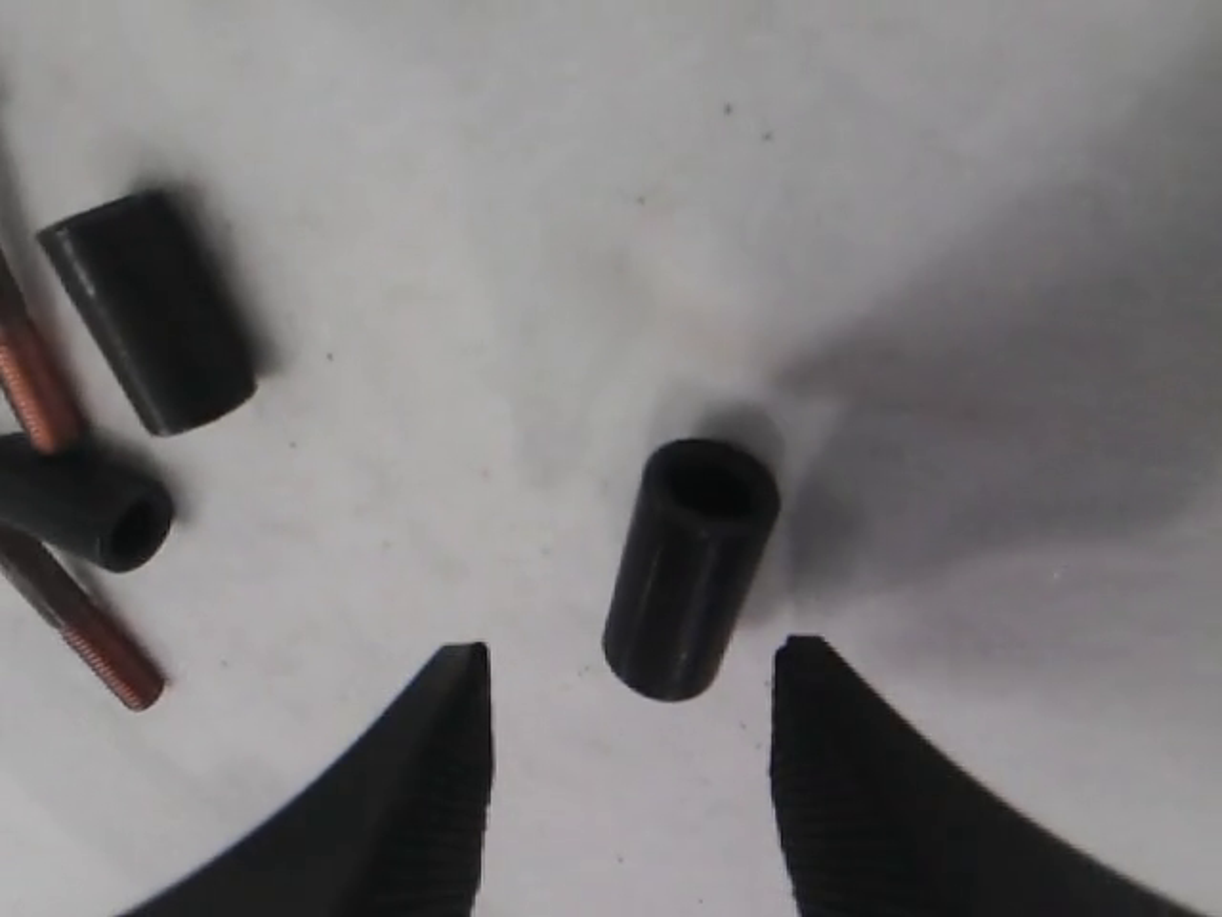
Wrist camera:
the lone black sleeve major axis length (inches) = 1.4
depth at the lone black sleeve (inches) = 4.7
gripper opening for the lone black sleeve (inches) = 0.7
